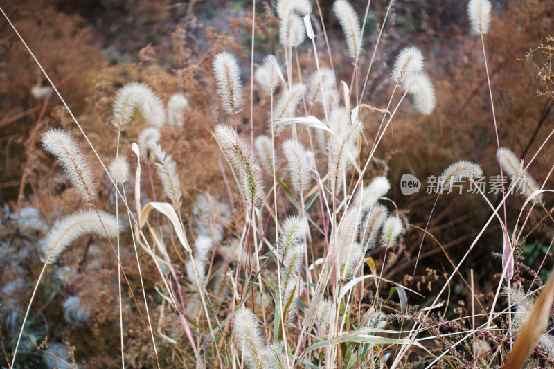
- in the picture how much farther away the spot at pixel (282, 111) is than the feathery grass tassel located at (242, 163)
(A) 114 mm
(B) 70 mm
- (A)
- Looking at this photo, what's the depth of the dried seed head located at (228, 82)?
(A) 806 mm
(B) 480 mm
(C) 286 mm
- (B)
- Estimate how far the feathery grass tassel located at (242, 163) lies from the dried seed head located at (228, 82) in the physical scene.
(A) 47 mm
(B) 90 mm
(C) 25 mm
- (B)
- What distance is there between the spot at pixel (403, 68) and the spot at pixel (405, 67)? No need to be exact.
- 2 mm
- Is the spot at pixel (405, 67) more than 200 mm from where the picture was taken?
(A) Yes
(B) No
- (A)
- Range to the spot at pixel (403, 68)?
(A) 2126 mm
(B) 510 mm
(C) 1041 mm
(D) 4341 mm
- (B)
